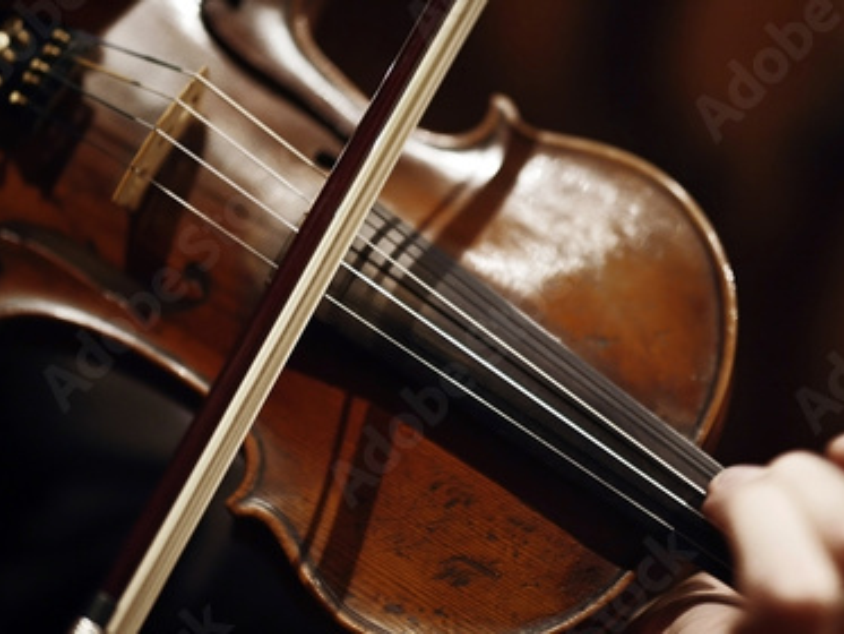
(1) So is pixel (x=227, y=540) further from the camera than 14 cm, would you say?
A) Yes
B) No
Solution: A
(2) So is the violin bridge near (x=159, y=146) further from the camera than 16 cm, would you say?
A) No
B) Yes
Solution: B
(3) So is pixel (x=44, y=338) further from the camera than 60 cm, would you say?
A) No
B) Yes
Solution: A
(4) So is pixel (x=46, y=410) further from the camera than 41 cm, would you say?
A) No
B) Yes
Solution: A
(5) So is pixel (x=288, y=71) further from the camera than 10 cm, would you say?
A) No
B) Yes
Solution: B
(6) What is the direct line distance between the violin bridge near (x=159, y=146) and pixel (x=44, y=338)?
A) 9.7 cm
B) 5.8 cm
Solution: B
